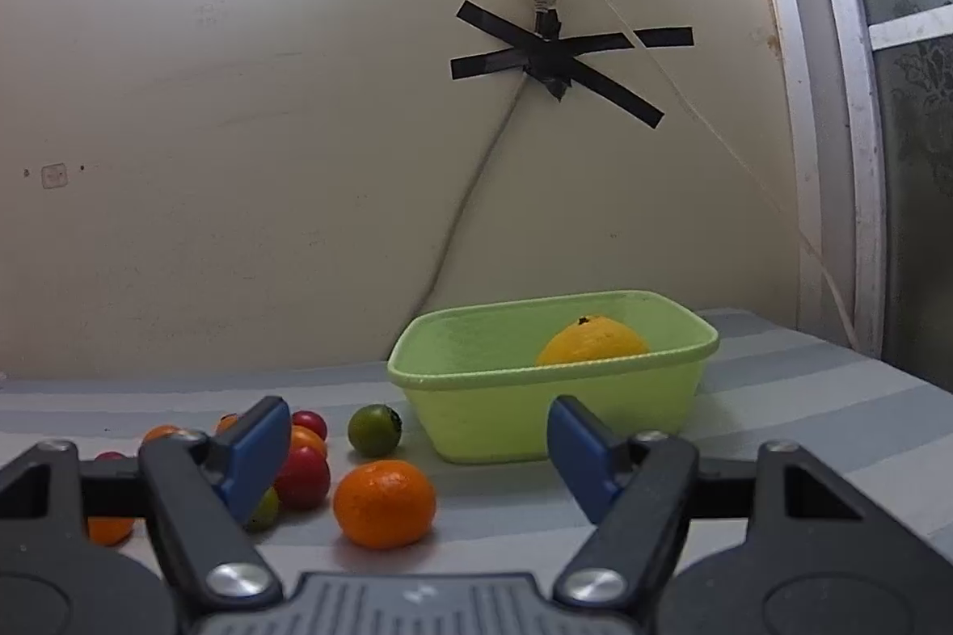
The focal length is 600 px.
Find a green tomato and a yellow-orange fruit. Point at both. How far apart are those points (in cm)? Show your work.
Green tomato: at (375, 430), depth ≈ 32.4 cm
Yellow-orange fruit: at (591, 342), depth ≈ 29.9 cm
Difference across the image ≈ 12.4 cm
Depth difference = 32.4 - 29.9 = 2.5 cm
Straight-line distance = √(difference across the image² + depth difference²) = √(12.4² + 2.5²) = 12.6 cm
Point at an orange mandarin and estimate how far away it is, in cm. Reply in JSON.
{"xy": [385, 504], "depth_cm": 22.6}
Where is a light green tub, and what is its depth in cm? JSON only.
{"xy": [488, 434], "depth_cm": 29.2}
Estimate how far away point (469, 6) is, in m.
0.52
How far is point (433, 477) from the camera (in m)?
0.30
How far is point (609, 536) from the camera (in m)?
0.07
